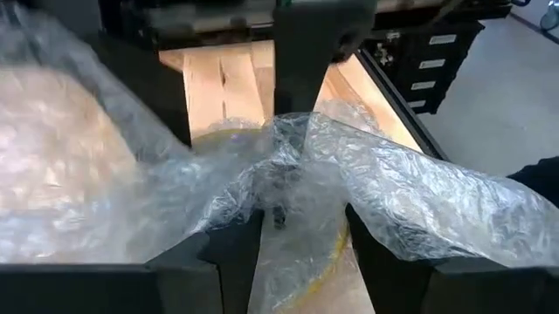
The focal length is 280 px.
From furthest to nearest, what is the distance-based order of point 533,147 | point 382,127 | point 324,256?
point 533,147 → point 382,127 → point 324,256

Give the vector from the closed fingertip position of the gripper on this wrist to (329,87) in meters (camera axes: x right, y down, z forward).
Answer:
(0.047, -0.107, 0.230)

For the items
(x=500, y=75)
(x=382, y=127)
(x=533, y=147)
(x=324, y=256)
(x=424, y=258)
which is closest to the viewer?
(x=424, y=258)

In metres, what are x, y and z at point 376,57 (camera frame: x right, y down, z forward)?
(0.148, -0.163, 0.443)

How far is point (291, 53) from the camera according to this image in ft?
0.294

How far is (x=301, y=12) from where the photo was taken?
0.271ft

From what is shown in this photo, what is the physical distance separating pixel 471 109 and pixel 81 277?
1.694 meters

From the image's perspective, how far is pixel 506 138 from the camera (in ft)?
4.136

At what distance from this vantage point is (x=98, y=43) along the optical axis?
88 millimetres

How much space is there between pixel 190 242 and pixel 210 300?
2.2cm

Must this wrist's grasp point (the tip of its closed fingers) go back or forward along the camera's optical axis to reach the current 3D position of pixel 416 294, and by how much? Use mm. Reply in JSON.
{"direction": "back", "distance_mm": 47}

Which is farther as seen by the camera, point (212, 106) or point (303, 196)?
point (212, 106)

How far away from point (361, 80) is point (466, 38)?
9.68 inches

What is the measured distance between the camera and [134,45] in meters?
0.091

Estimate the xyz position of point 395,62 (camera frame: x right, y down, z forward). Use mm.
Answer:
(185, -161, 460)

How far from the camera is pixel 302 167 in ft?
0.317

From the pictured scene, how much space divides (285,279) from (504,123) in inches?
64.07

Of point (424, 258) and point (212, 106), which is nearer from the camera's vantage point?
point (424, 258)

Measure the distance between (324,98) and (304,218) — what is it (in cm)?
24.4

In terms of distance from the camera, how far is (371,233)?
8.2 cm

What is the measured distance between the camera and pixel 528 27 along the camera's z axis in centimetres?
198.9

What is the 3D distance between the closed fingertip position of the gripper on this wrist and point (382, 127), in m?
0.211

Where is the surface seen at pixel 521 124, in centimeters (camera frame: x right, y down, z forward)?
(113.3, -17.2, 132.1)

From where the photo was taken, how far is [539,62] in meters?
1.678

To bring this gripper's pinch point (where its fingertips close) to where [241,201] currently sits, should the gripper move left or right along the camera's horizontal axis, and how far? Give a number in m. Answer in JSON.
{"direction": "left", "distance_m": 0.023}

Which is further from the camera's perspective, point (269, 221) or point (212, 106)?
point (212, 106)
